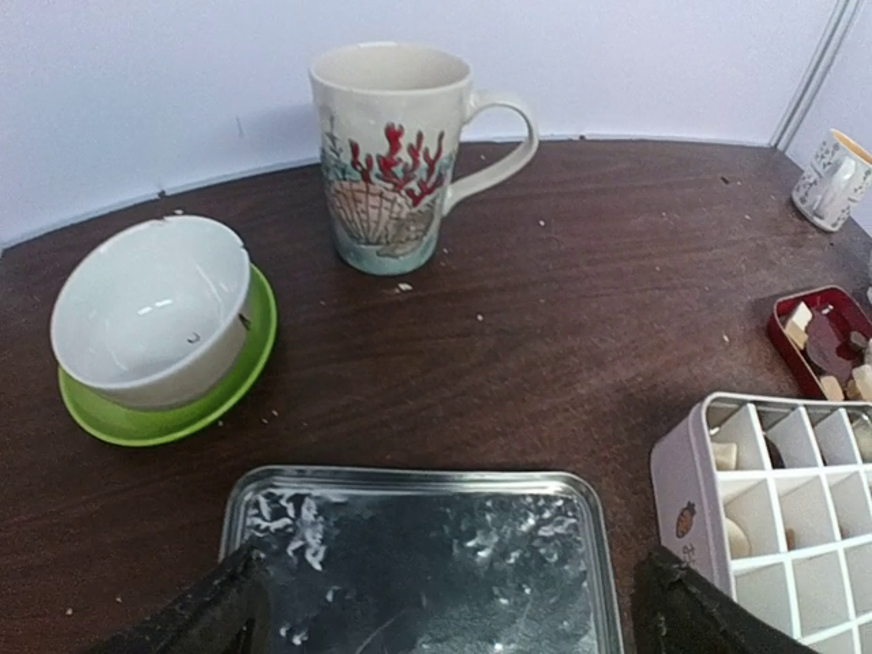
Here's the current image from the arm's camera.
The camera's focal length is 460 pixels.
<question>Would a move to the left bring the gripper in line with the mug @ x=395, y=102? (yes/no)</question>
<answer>Yes</answer>
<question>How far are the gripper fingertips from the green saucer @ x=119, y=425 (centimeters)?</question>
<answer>21.5 centimeters</answer>
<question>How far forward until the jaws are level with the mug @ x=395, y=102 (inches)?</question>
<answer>6.7 inches</answer>
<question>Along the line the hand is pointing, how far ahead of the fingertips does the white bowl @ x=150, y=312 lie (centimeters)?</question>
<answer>16.2 centimeters</answer>
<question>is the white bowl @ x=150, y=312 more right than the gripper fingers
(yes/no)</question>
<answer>No</answer>
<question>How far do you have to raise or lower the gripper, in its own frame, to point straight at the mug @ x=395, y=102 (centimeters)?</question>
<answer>Up by 10.9 centimeters</answer>
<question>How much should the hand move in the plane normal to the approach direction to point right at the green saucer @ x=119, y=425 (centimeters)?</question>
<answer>Left by 18.4 centimeters, then down by 4.1 centimeters</answer>
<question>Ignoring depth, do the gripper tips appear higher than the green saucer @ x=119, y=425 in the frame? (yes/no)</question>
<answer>No</answer>
